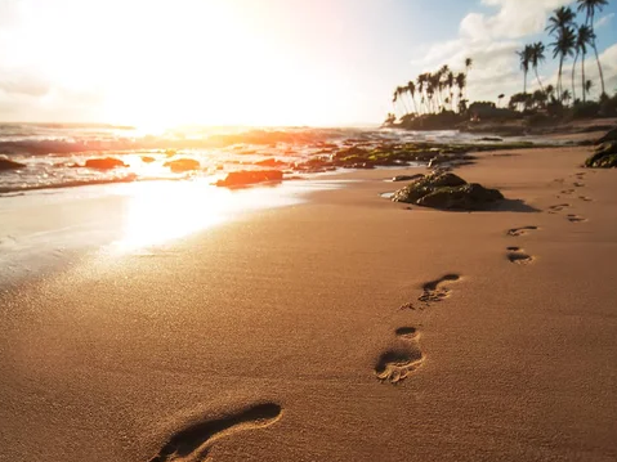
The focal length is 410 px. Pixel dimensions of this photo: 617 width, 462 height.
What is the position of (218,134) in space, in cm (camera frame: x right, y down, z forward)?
(-846, -913, 3938)

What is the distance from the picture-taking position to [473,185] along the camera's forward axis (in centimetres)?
600

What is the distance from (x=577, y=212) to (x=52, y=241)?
20.9 feet

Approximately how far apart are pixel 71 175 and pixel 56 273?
9.46 m

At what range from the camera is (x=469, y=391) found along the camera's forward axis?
1.76 meters

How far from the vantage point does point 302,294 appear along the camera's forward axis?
299 centimetres

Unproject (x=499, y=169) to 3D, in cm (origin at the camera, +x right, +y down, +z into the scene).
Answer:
(566, -183, 1188)

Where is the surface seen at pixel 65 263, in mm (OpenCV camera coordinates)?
(-2236, 298, 3911)

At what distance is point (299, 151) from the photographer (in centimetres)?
2374

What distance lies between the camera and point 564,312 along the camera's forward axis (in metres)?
2.41

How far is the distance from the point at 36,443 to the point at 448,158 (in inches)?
633

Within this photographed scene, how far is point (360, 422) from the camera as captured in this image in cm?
164

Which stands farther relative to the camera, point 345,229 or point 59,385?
point 345,229

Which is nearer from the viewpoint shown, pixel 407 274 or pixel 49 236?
pixel 407 274

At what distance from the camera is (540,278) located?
2.96m

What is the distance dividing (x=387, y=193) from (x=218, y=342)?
6.06 meters

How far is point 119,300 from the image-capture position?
3.02 m

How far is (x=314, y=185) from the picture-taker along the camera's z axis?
940 centimetres

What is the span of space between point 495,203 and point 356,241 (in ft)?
9.34

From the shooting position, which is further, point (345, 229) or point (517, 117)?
point (517, 117)

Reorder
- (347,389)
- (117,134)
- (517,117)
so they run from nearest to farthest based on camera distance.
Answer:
(347,389), (117,134), (517,117)

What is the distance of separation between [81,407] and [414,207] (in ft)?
16.7

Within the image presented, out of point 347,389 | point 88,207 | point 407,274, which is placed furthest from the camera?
point 88,207
